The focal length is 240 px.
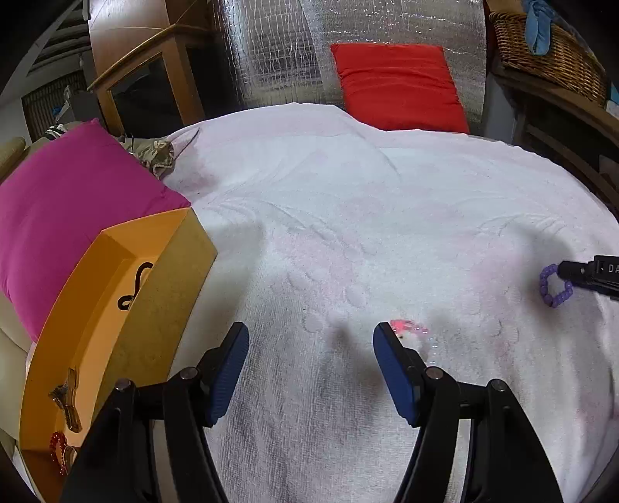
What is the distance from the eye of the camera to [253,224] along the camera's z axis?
0.856ft

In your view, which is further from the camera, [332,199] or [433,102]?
[433,102]

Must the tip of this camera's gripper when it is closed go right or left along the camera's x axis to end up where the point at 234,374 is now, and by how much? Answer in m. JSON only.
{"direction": "left", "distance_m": 0.032}

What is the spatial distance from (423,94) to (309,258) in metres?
0.682

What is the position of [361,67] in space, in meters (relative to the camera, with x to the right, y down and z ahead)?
(0.166, -0.630, 0.547)

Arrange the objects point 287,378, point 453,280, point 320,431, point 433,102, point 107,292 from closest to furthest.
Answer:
point 320,431 → point 287,378 → point 453,280 → point 107,292 → point 433,102

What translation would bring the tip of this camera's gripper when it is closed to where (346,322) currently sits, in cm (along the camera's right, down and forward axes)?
(2.8, 0.7, 4.2)

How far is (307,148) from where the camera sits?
0.389 m

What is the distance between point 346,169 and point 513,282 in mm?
275

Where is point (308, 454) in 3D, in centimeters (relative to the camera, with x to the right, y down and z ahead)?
(0.0, 11.4, 11.1)

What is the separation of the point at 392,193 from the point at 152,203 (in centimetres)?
36.0

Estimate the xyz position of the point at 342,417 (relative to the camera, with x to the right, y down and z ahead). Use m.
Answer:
(0.021, 0.094, 0.125)

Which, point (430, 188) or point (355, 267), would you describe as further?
point (430, 188)

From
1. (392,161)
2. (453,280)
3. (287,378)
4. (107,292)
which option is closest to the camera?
(287,378)

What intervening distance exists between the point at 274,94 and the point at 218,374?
0.956m

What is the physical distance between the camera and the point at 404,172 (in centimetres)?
31.0

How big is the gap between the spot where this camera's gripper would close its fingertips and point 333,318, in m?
0.050

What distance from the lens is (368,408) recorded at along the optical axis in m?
0.127

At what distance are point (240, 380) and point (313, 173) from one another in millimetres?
305

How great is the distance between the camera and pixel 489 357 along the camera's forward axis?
0.128m

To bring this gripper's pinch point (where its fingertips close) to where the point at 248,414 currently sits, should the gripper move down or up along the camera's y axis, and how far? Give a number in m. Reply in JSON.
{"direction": "down", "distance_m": 0.064}

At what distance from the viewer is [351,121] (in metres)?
0.420

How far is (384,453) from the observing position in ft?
0.341

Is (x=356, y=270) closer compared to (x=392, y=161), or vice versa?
(x=356, y=270)

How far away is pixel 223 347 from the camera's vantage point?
0.094 meters

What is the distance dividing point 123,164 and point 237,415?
1.404ft

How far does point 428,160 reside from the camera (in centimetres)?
33.0
